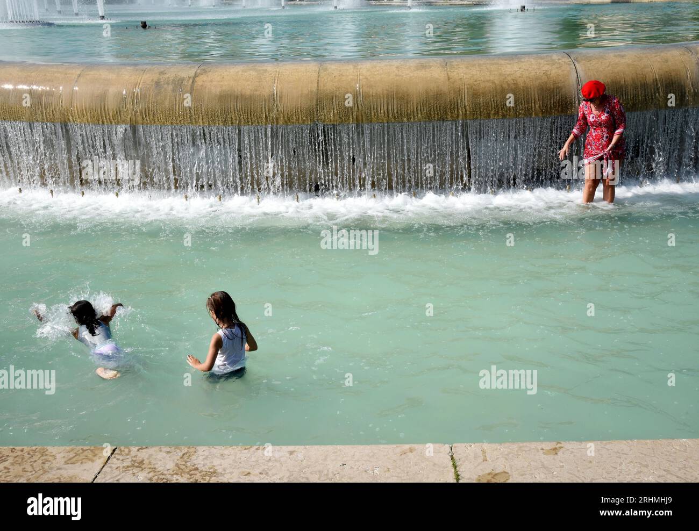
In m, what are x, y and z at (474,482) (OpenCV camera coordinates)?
(0.52, 0.90, 2.92)

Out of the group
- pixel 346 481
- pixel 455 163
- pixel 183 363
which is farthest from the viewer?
pixel 455 163

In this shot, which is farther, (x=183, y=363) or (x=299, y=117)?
(x=299, y=117)

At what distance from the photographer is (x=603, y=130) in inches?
294

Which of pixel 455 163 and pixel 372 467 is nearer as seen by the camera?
pixel 372 467

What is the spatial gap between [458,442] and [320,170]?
4.94 metres

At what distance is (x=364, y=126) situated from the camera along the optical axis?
8055mm

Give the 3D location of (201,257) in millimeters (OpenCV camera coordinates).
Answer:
(-1418, -75, 6742)

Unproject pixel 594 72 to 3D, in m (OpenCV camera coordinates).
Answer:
(2.77, -2.18, 7.93)

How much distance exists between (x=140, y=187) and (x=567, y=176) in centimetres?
520

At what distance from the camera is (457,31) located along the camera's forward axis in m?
14.9

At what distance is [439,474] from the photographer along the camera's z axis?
2.99 meters

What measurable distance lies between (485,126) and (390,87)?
118 cm

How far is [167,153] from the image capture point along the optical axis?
27.6ft

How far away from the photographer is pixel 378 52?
36.1 feet

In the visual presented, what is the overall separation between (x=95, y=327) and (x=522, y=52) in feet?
21.1

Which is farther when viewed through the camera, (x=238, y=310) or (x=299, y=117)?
(x=299, y=117)

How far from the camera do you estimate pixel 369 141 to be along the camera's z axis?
813 cm

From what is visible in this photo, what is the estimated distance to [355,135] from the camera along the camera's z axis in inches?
319

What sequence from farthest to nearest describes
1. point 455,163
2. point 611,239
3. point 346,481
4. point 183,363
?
point 455,163, point 611,239, point 183,363, point 346,481

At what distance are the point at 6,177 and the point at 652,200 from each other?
7909mm

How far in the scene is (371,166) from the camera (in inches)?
325

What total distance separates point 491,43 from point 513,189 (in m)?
5.10
